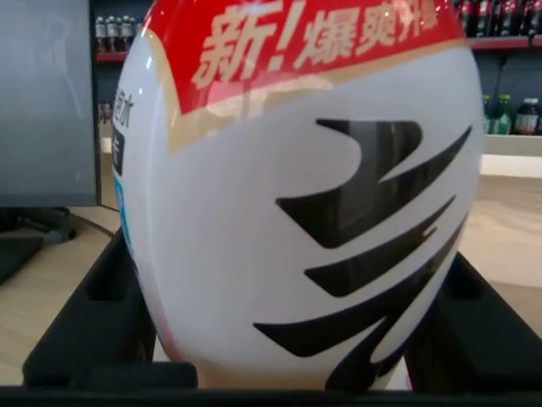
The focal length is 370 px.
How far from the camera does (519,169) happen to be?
0.35 m

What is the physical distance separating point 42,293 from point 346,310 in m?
0.46

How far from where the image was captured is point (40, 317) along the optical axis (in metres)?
0.38

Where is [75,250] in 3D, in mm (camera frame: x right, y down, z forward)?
(-289, 69, 523)

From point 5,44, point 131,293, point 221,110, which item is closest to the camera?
point 221,110

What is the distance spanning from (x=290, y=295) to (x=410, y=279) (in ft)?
0.07

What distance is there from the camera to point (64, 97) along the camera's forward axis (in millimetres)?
400

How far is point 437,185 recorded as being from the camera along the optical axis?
0.06 m

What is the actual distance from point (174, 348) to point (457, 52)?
0.07m

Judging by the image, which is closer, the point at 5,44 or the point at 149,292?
the point at 149,292

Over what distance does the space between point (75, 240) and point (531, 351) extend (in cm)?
59.9

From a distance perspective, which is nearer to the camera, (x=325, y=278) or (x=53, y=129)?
(x=325, y=278)

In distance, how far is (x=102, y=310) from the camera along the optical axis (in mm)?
74

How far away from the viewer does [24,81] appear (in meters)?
0.40

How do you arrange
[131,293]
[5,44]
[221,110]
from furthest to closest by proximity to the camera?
[5,44] → [131,293] → [221,110]

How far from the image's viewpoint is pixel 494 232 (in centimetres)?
45.6

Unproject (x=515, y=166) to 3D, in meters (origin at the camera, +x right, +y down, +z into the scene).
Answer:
(0.219, -0.033, 0.348)

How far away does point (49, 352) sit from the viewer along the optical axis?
6.4cm

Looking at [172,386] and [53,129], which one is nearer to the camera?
[172,386]

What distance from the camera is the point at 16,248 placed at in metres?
0.50

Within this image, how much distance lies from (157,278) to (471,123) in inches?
2.38

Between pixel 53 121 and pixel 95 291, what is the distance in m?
0.40

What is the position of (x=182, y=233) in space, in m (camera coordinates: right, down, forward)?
(-0.015, 0.005, 0.061)
